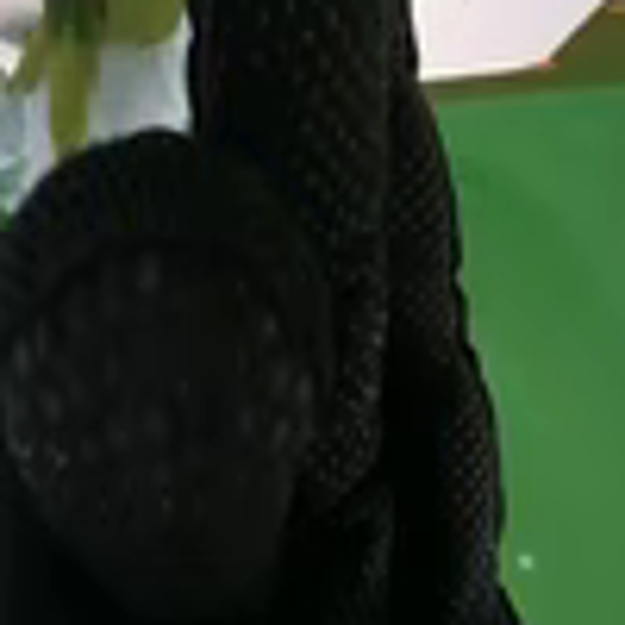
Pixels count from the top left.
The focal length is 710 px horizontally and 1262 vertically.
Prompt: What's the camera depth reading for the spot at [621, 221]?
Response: 4.0 feet

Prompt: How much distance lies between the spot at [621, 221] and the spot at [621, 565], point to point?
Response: 1.1 feet

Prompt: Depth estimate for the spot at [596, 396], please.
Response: 4.0 feet

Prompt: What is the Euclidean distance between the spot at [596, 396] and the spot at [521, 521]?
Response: 0.6 feet

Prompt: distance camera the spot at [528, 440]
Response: 4.0 feet

